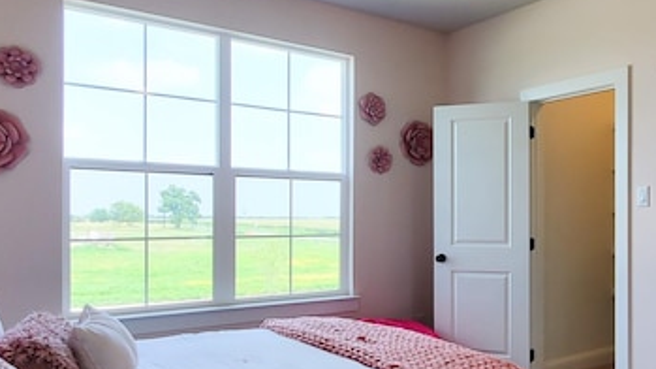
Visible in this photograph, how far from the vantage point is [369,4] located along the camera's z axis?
3.91 m

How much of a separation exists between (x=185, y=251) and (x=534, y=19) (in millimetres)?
2774

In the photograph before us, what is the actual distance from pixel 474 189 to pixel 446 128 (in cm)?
49

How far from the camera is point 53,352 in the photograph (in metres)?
1.49

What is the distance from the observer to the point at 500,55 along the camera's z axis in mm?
4026

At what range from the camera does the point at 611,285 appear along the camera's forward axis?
4492 millimetres

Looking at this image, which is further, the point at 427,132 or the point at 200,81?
the point at 427,132

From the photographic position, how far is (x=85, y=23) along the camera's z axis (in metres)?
3.21

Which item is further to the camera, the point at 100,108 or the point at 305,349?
the point at 100,108

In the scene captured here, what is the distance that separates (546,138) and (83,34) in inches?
123

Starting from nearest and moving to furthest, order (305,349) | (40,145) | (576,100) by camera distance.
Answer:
(305,349) < (40,145) < (576,100)

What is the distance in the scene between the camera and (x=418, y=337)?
214cm

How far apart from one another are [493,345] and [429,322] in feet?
2.12

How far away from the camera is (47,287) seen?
9.59 ft

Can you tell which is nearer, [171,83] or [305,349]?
[305,349]

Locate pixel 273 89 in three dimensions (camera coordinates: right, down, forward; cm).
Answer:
(-36, -63, 378)

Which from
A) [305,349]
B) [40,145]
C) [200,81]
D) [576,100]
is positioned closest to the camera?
[305,349]

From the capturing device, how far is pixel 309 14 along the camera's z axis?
385 centimetres

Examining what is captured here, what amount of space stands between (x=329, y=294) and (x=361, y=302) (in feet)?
0.83

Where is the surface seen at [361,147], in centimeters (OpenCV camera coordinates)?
(25, -26, 403)

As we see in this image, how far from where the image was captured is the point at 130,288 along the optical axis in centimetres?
319

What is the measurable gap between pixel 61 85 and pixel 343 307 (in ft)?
7.24

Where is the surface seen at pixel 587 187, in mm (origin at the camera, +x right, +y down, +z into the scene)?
(2079, 28, 4332)
